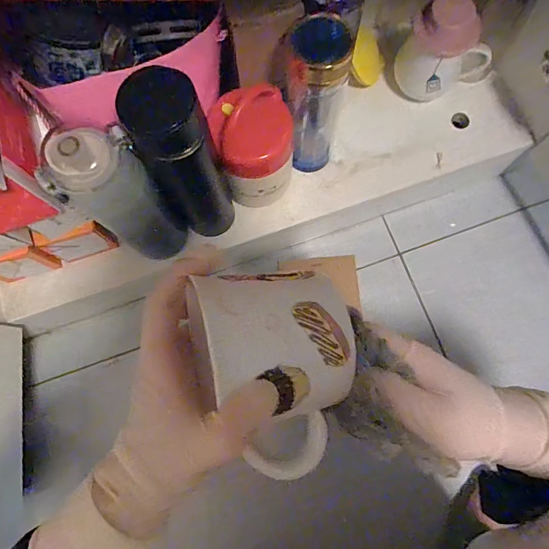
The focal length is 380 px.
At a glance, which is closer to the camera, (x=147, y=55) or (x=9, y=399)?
(x=147, y=55)

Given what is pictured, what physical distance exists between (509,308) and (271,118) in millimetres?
470

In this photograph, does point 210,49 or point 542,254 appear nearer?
point 210,49

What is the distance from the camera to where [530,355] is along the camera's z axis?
1.900 feet

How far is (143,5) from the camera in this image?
35.7cm

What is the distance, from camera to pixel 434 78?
531mm

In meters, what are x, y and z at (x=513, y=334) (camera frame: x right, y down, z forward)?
(0.382, 0.096, 0.588)

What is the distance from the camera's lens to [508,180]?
65.1cm

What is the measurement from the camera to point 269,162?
0.453 meters

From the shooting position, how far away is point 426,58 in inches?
20.38

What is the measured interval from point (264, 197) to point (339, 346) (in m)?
0.316

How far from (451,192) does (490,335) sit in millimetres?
248

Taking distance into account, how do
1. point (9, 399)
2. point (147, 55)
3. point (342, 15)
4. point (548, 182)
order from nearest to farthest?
point (147, 55) < point (342, 15) < point (9, 399) < point (548, 182)

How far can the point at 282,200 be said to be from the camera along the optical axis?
1.763ft

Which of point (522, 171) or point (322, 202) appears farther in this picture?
point (522, 171)

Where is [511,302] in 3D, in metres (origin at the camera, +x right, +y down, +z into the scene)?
(0.379, 0.045, 0.591)

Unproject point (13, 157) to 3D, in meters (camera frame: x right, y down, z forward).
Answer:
(-0.218, -0.098, 0.332)

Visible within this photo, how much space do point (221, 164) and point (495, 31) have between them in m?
0.457

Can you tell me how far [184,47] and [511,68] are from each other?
0.479m

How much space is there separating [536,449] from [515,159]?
54.5 cm

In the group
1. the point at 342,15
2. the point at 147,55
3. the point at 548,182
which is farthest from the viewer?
the point at 548,182

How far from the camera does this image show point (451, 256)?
608mm

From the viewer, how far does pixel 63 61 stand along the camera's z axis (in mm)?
352
